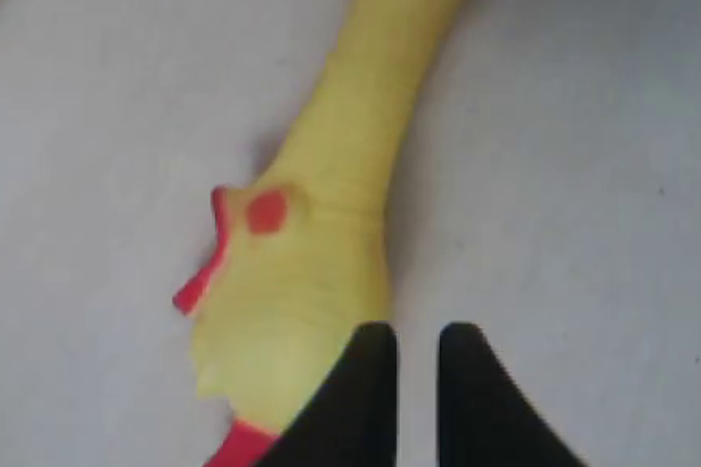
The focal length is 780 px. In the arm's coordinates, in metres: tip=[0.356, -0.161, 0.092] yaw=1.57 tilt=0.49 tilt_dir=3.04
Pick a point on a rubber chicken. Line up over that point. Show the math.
Rubber chicken: pixel (295, 276)
Spot straight below the gripper: (400, 328)
Gap right in the picture: about -0.026 m
Gap up in the picture: about 0.015 m
Picture right, in the arm's axes = (cos(yaw), sin(yaw)) = (cos(1.57), sin(1.57)) = (0.001, 1.000)
Picture up, in the arm's axes = (-sin(yaw), cos(yaw)) = (-1.000, 0.001)
Move = gap right * picture right + gap up * picture up = -0.026 * (0.001, 1.000) + 0.015 * (-1.000, 0.001) = (-0.015, -0.026) m
Goal = tip + move = (0.356, -0.161) + (-0.015, -0.026) = (0.341, -0.187) m
Length of the move = sqrt((-0.015)^2 + (-0.026)^2) = 0.030 m
Lined up before moving (within 0.02 m)? 0.030 >= 0.02, so no
